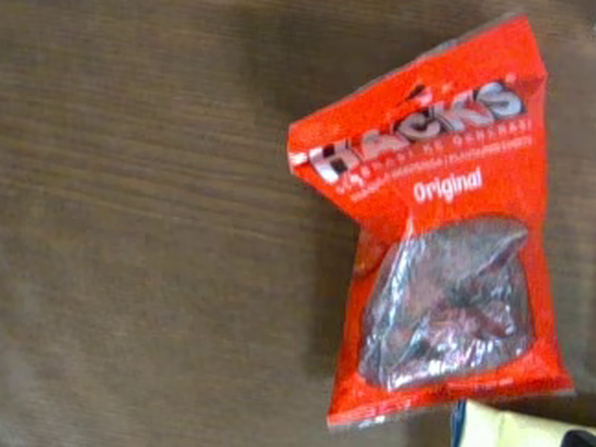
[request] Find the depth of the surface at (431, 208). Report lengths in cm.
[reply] approximately 22.6cm
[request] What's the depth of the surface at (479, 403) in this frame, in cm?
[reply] approximately 26.6cm
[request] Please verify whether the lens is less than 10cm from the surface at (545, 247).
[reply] no
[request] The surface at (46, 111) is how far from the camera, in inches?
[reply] approximately 11.1in
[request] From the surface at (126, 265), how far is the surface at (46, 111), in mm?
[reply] approximately 83mm
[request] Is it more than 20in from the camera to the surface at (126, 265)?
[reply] no
